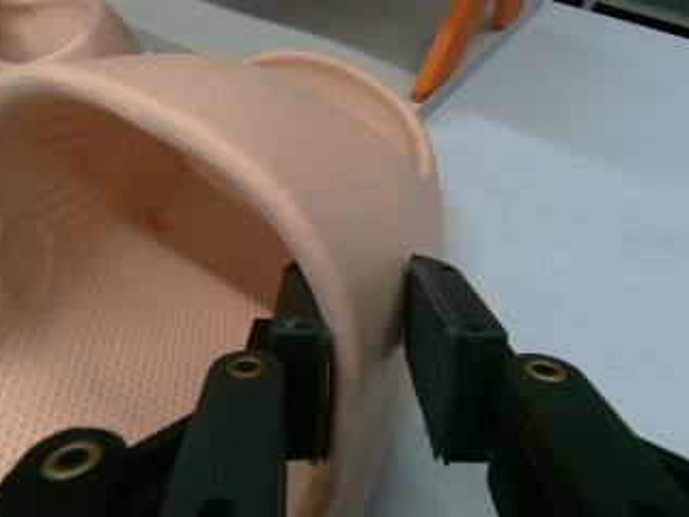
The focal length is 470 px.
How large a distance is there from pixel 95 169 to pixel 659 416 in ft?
0.546

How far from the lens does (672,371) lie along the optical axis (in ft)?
0.498

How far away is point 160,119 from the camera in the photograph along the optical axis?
6.7 cm

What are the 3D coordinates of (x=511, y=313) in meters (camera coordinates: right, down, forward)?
(0.055, 0.018, 0.159)

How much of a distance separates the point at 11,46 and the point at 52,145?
13.1 cm

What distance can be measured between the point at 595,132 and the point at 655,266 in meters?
0.090

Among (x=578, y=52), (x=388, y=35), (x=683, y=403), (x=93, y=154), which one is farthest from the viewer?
(x=578, y=52)

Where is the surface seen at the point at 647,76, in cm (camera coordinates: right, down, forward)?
(18.3, -11.1, 29.3)

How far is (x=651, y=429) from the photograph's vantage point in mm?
138

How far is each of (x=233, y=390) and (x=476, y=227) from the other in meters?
0.146

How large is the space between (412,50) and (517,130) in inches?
2.95

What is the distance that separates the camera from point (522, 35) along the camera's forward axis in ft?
1.033

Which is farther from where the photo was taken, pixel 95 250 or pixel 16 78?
pixel 95 250

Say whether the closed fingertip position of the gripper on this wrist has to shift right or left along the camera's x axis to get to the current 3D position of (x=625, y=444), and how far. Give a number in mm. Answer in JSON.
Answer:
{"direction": "right", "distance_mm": 27}

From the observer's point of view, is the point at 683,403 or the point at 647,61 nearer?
the point at 683,403

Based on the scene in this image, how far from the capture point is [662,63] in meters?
0.308

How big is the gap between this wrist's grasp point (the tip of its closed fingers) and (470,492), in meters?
0.061

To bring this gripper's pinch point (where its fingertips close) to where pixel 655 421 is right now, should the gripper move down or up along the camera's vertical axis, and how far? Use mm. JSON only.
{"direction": "down", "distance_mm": 41}

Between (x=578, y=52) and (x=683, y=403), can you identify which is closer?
(x=683, y=403)

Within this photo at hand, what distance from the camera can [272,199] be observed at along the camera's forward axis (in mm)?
68

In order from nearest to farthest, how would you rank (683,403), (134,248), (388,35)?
(134,248), (683,403), (388,35)

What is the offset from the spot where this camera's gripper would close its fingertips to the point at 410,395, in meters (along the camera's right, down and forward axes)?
(0.014, 0.030, 0.012)

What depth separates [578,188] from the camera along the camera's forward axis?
20.9 cm

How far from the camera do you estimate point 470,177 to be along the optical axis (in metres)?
0.206

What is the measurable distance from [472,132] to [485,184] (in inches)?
1.52

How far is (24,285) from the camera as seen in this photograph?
0.093 metres

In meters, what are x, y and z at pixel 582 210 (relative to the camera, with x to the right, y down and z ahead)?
(0.099, -0.020, 0.200)
